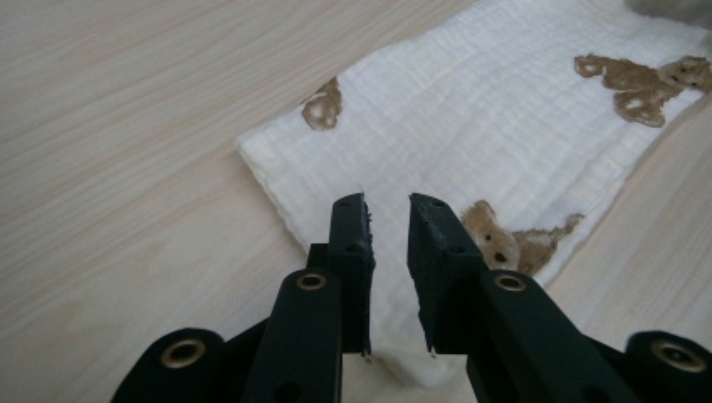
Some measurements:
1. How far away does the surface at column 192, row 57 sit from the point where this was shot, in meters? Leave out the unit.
0.235
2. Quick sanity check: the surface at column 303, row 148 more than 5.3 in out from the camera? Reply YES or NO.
YES
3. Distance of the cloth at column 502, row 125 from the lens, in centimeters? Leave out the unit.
20.6
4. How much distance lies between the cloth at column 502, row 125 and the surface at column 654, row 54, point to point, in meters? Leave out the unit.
0.131
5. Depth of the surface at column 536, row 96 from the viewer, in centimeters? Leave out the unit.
21.8
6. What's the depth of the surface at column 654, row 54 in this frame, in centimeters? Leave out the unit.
24.0
